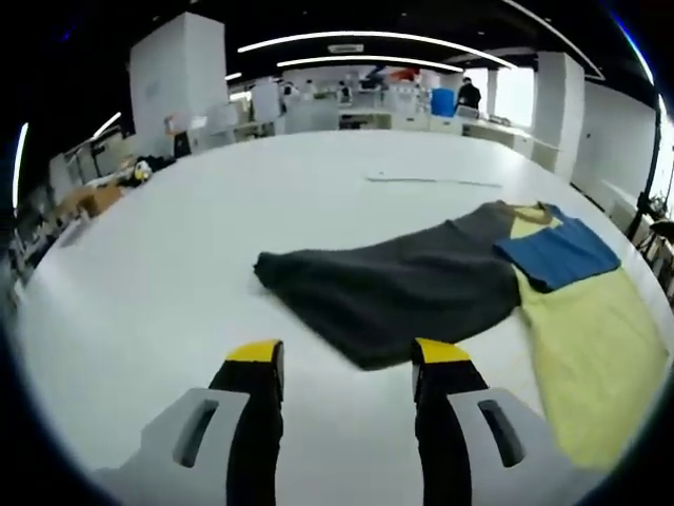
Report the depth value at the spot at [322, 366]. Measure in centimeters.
13.2
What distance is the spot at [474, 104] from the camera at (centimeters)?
298.5
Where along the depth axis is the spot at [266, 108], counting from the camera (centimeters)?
181.0
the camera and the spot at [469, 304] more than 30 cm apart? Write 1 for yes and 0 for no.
0
